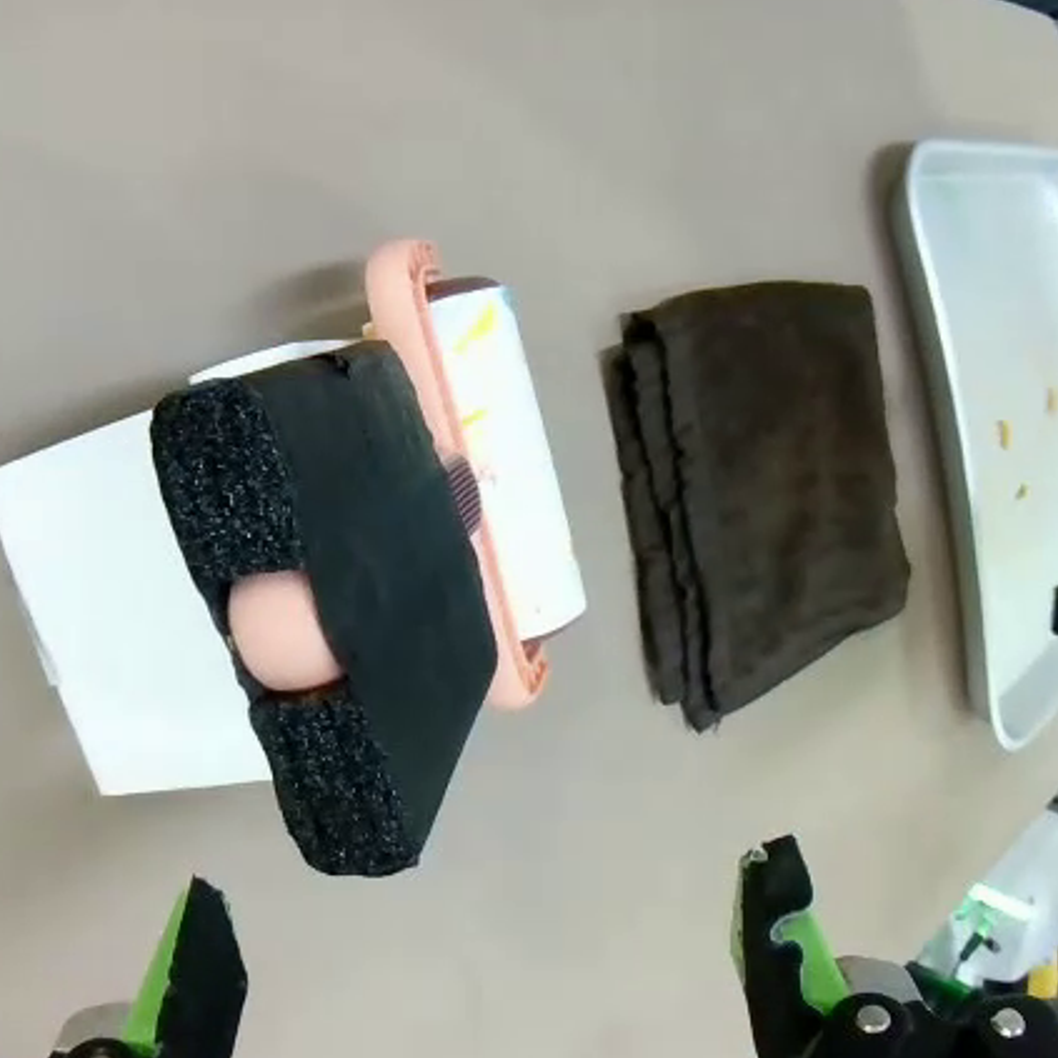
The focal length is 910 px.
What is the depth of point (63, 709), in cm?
25.6
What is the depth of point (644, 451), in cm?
33.9
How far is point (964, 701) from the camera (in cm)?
47.5
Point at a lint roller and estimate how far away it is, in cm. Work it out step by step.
Position in the image: (448, 331)
Edges: (419, 241), (542, 640)
Span in the image = √((542 - 419)² + (640 - 241)²) = 418 px
Real span ≈ 11.8 cm
Distance from the camera = focal length · real span / span in the image = 910 · 11.8 / 418 = 25.7 cm
